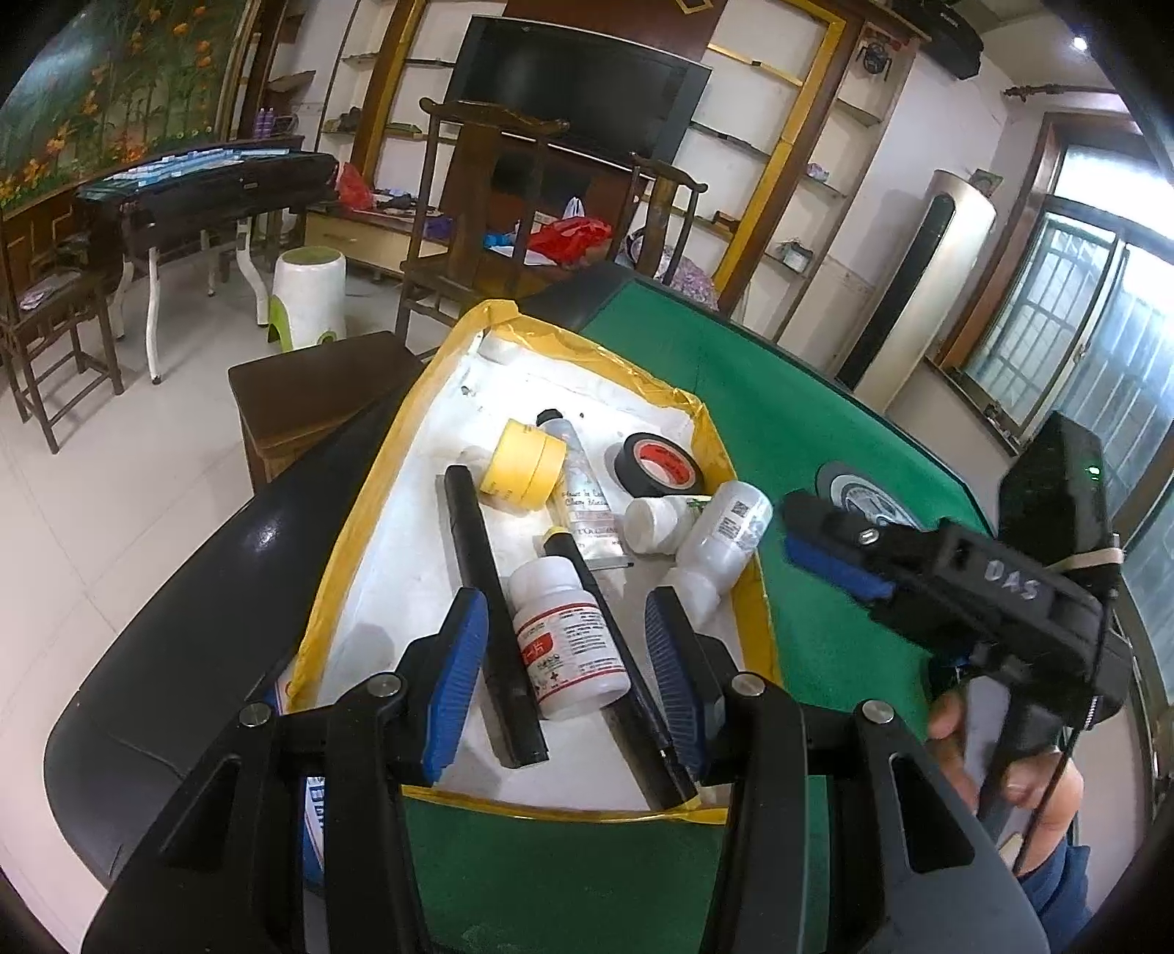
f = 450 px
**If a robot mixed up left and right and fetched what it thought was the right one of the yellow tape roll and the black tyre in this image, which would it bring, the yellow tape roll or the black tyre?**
The yellow tape roll

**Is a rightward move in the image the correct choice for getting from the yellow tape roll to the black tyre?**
Yes

